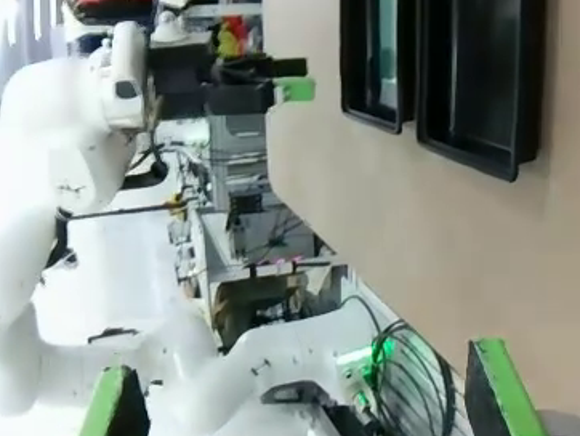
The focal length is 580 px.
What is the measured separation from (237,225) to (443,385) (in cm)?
250.0

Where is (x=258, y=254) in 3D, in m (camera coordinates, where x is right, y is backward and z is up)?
(-0.184, -3.375, -0.210)

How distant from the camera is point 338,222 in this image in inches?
30.65

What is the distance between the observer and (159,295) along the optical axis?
269.8cm

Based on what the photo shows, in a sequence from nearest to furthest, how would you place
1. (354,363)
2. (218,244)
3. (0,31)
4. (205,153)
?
(354,363), (205,153), (218,244), (0,31)

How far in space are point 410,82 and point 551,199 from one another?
0.620ft

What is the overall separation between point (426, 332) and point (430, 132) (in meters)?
0.215

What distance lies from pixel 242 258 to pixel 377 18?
109.65 inches

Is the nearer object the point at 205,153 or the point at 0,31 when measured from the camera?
the point at 205,153

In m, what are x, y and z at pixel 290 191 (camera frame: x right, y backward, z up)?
(0.001, -0.967, 0.044)

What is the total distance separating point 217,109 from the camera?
0.581 meters

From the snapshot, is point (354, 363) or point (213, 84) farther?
point (354, 363)

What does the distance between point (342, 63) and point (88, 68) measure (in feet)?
0.899

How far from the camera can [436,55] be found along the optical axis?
0.460m

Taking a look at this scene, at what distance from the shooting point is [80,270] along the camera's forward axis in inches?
105.50

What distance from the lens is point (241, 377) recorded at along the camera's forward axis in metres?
0.940

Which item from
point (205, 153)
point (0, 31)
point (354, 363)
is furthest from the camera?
point (0, 31)

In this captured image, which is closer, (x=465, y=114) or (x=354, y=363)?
(x=465, y=114)

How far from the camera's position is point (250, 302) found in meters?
2.981

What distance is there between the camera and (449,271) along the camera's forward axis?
20.47 inches

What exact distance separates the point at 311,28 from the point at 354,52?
0.194 metres

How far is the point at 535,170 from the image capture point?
1.268ft

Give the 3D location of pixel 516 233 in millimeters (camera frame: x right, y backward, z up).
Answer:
(172, -417, -12)
